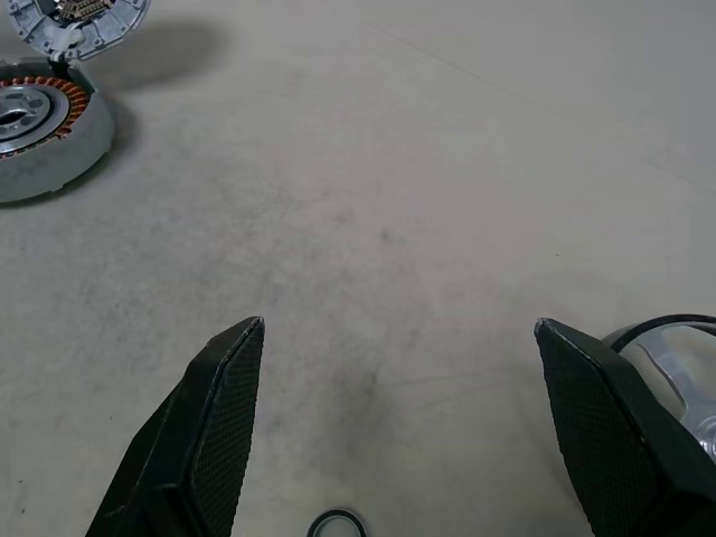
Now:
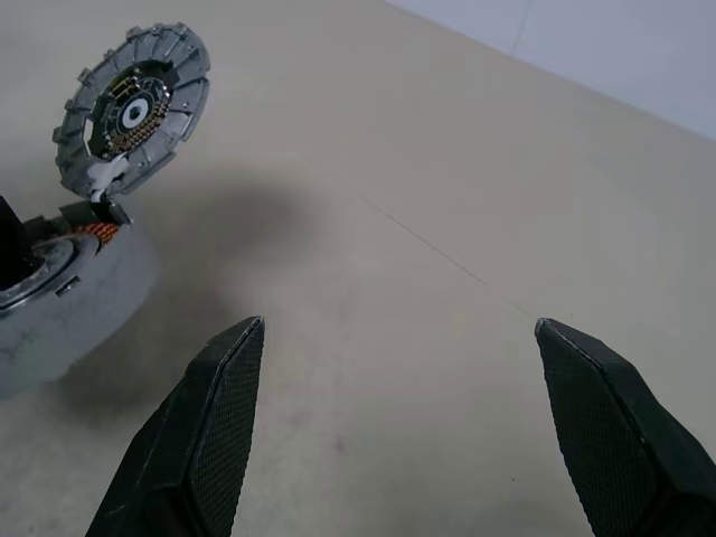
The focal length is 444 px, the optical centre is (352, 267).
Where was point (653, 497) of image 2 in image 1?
on the gripper
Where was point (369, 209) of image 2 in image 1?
[405, 48]
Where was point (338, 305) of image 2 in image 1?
[378, 142]
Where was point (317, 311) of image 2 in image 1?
[356, 148]
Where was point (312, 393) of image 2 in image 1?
[357, 220]
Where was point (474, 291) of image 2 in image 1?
[525, 119]
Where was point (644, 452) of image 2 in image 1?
on the gripper
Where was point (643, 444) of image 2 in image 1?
on the gripper
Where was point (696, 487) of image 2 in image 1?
on the gripper
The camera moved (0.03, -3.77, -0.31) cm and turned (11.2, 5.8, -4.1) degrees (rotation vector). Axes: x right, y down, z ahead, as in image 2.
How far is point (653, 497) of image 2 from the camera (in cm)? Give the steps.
In image 1: it moves with the camera, so can't triangulate
Depth ~ 6.2 cm
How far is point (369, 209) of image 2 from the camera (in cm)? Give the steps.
In image 1: (405, 48)
Lens distortion: small
With the camera's turn undone = (405, 48) rotated by (-11.2, -5.8, 4.1) degrees = (369, 151)
Shift in y = 151 - 209 = -58 px
Pixels from centre = 151 - 267 = -116 px
Depth = (focal length * move down - pixels from centre * move ahead) / shift = (444 * (-3.77) - (-116) * (-0.31)) / (-58) = (-1673.88 - 35.96) / (-58) = -1709.84 / (-58) = 29.5 cm
